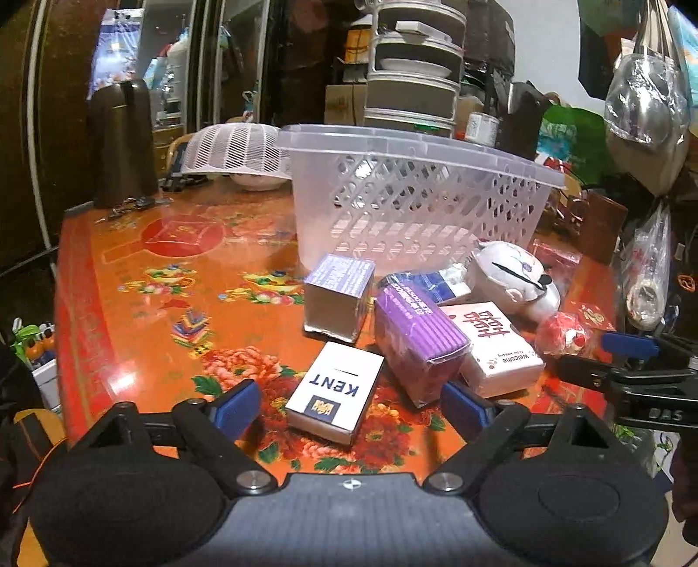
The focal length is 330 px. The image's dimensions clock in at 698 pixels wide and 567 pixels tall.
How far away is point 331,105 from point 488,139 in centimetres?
101.0

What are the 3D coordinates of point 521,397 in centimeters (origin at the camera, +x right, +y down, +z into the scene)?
(11.7, 6.0, 19.4)

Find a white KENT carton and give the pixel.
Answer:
[336,393]

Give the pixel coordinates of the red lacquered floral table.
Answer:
(153, 305)

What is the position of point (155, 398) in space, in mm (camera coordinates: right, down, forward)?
(-119, 55, 168)

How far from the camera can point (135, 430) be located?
0.071 meters

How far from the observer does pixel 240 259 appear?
12.75 inches

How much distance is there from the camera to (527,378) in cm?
18.2

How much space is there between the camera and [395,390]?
19.5cm

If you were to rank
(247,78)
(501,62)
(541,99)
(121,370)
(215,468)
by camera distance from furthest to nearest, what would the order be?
(247,78)
(501,62)
(541,99)
(121,370)
(215,468)

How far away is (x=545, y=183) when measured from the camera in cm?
24.3

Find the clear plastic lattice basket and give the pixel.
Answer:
(410, 196)

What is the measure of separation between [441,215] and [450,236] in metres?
0.026

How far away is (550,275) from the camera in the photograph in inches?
10.24

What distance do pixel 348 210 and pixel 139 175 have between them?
51.8 centimetres

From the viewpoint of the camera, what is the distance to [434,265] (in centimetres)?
30.8

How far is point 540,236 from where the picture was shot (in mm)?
503

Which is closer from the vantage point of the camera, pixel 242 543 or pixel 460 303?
pixel 242 543

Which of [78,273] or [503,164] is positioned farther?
[78,273]

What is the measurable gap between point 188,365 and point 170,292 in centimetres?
10.3
